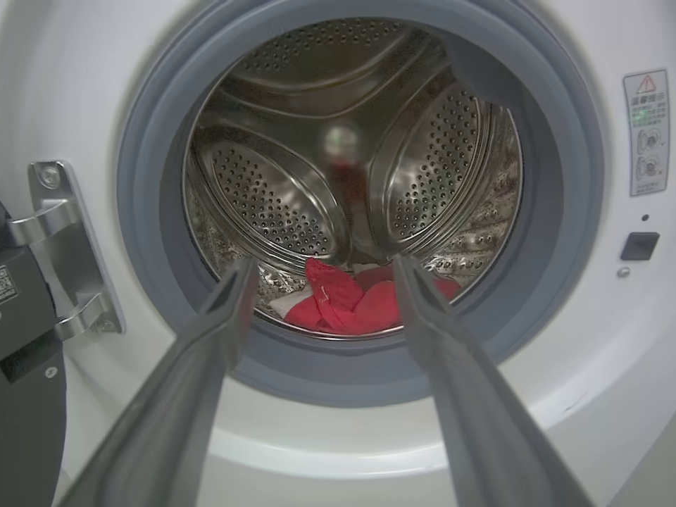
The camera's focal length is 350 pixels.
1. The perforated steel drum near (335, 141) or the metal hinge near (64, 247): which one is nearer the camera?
The metal hinge is nearer.
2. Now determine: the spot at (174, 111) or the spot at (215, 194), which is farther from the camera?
I think the spot at (215, 194).
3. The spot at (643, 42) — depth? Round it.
0.19 m from the camera.
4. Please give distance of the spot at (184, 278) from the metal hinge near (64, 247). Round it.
Approximately 0.09 m.
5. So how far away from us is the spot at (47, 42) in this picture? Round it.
It's about 0.19 m away.
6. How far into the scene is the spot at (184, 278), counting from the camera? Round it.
The spot at (184, 278) sits about 0.28 m away.
